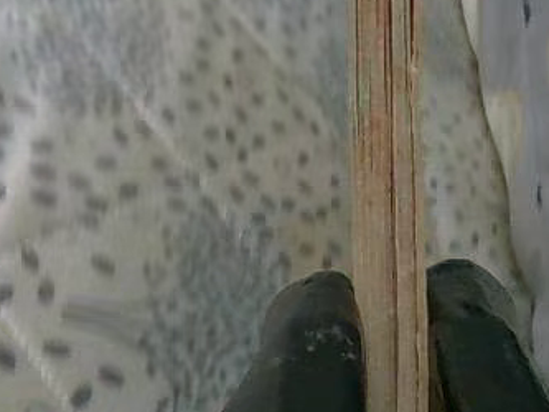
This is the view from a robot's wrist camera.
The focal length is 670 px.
Q1. Which is farther from the spot the photo was taken from, the spot at pixel x=262, y=94 or the spot at pixel x=210, y=290?
A1. spot at pixel x=262, y=94

Q2. Give me the range from the camera to the spot at pixel x=182, y=246. [inches]
A2. 10.5

Q3. I'd like to know the distance between the spot at pixel x=182, y=246 and the spot at pixel x=414, y=140. [inches]
A3. 7.4

Q4. Judging by depth only, is the spot at pixel x=71, y=167 nearer to the viewer than the spot at pixel x=531, y=20? Write 1 for yes and 0 for no.
A4. 1

Q5. Please determine whether the spot at pixel x=414, y=140 is closer to the camera than the spot at pixel x=180, y=378. Write 1 for yes and 0 for no.
A5. 1

Q6. Straight-line distance, the spot at pixel x=531, y=20 to the spot at pixel x=262, y=94? [inches]
A6. 7.9

Q7. The spot at pixel x=210, y=290 is how far from the spot at pixel x=71, y=167? [inches]
A7. 2.7

